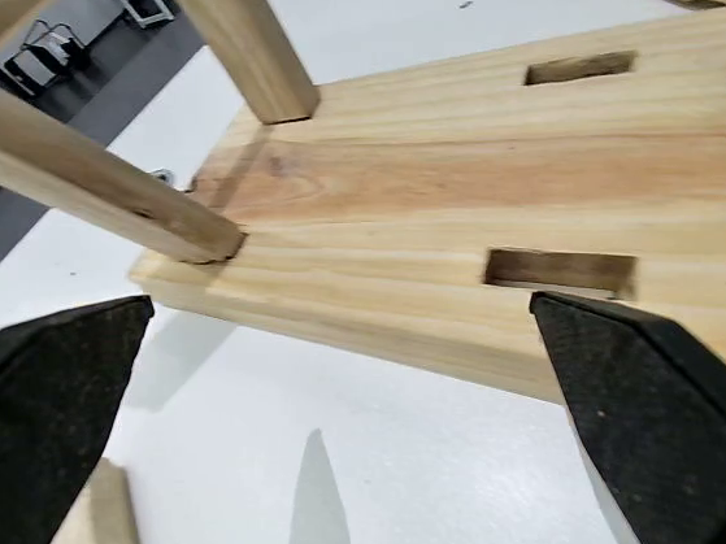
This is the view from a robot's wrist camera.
In camera coordinates, the point at x=301, y=208 has a depth of 0.185 m.
In camera coordinates, the point at x=351, y=431 has a depth of 0.137 m.
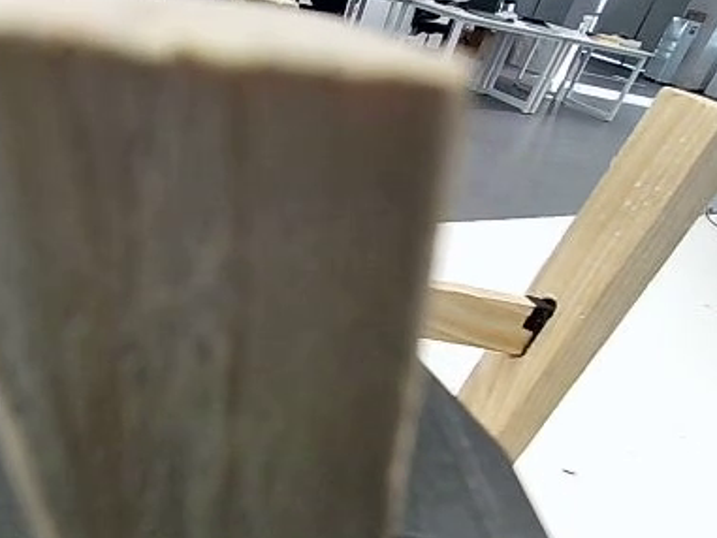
In camera coordinates, the point at x=674, y=138 has a depth of 0.180 m.
In camera coordinates, the point at x=533, y=320 has a depth of 0.210 m.
